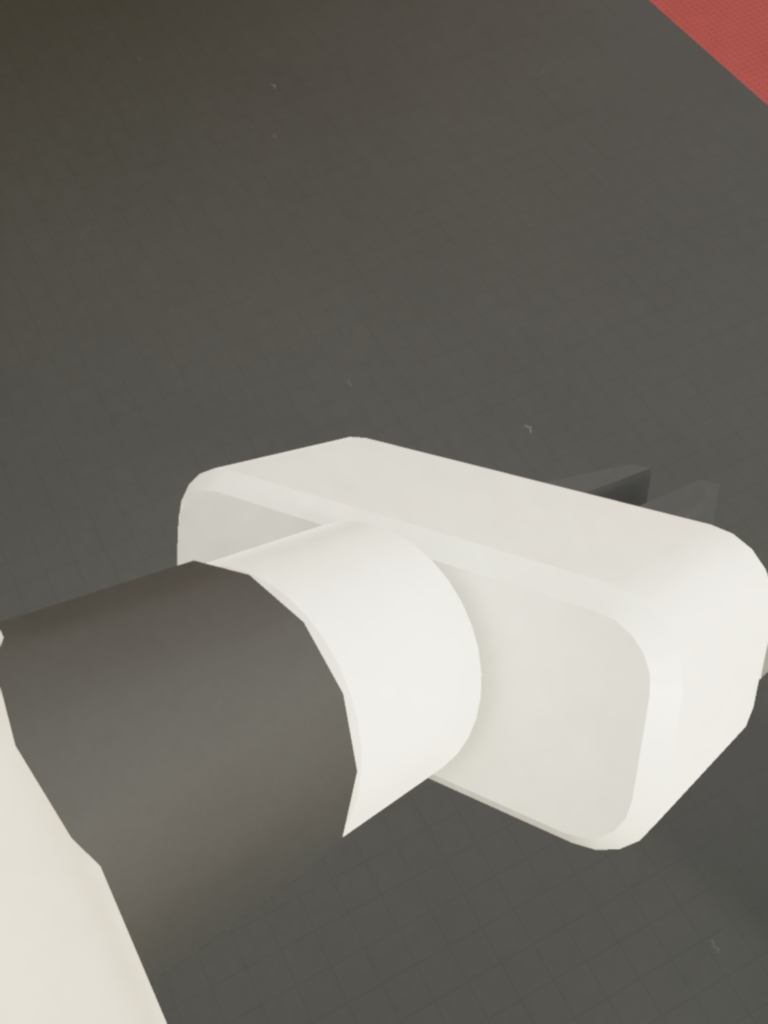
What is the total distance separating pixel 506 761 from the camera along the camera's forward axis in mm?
190

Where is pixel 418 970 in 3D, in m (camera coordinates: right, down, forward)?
(0.011, 0.152, 0.356)

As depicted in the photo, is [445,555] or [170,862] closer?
[170,862]

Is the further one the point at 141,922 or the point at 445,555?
the point at 445,555

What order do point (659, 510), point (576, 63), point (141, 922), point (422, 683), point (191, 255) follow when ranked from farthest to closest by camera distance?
point (576, 63)
point (191, 255)
point (659, 510)
point (422, 683)
point (141, 922)

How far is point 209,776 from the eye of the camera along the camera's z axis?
0.438ft

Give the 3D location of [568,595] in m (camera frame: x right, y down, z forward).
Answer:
(0.030, 0.014, 0.177)

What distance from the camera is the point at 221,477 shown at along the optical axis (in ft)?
0.73

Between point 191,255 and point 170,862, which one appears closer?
point 170,862

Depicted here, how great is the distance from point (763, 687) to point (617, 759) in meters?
0.25

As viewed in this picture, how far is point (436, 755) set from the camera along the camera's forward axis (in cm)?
18.1

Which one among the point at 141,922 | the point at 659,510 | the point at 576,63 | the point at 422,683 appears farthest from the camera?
the point at 576,63

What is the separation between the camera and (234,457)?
0.47 metres

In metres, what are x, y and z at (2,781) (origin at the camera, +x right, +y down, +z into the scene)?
(-0.039, 0.028, 0.110)

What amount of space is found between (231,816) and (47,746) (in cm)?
2.7

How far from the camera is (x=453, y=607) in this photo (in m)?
0.18

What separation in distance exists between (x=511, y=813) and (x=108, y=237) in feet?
1.42

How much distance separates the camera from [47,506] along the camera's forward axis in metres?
0.46

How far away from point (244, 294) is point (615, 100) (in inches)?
9.49

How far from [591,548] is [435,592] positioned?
0.03 meters

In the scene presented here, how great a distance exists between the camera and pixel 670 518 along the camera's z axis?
0.699ft

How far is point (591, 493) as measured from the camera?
0.942 ft

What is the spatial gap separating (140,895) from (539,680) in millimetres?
81
